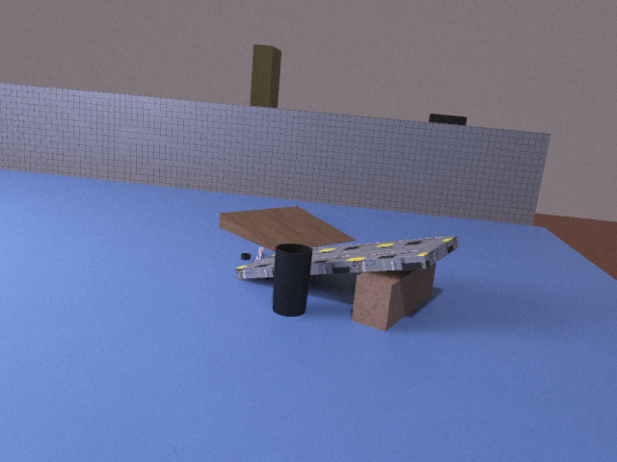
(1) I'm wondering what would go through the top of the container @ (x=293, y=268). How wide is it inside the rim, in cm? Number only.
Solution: 2.6
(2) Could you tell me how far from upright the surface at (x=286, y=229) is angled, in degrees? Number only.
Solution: 81
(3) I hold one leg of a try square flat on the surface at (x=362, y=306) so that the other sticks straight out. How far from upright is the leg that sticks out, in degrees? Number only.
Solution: 90
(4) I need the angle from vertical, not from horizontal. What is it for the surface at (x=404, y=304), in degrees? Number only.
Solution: 0
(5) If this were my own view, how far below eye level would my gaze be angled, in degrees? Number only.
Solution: 14
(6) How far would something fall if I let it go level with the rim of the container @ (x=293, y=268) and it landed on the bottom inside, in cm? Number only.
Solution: 5.0
